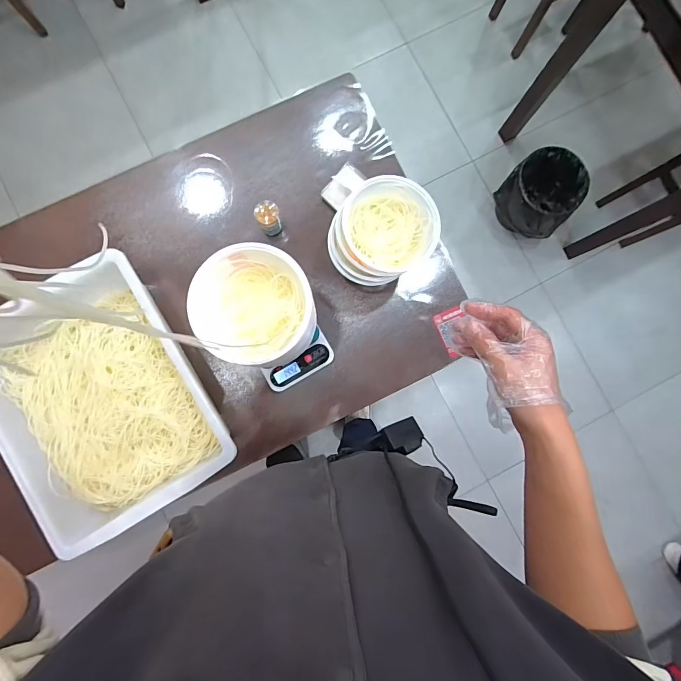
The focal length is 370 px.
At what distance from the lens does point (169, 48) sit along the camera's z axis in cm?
155.0

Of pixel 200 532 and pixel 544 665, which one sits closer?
pixel 544 665

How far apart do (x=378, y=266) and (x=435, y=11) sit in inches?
63.24

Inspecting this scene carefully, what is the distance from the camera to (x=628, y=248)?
146.6cm

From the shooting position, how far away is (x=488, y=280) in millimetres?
1559

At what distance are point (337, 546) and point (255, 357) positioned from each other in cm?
25.7

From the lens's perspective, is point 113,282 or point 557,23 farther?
point 557,23

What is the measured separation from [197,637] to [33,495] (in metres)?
0.556

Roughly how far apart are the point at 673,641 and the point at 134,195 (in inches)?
85.56

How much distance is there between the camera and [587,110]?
65.00 inches

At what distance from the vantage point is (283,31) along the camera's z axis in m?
1.594

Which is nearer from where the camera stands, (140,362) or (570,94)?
(140,362)

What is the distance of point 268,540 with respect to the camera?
1.242ft

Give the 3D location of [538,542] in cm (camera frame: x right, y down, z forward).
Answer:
(20.4, 21.0, 38.7)

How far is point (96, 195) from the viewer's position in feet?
2.548

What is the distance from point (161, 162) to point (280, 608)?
84.3cm

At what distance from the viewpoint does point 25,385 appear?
67.5cm

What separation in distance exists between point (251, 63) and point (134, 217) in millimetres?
1198

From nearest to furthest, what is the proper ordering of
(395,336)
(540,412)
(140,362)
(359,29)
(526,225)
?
1. (540,412)
2. (140,362)
3. (395,336)
4. (526,225)
5. (359,29)

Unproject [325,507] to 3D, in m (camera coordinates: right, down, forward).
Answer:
(-0.017, 0.196, 0.433)

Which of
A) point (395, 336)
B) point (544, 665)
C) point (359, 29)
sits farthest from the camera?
point (359, 29)

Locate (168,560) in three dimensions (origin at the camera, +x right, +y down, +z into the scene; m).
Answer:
(-0.163, 0.208, 0.350)

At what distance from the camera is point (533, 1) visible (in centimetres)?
151.3
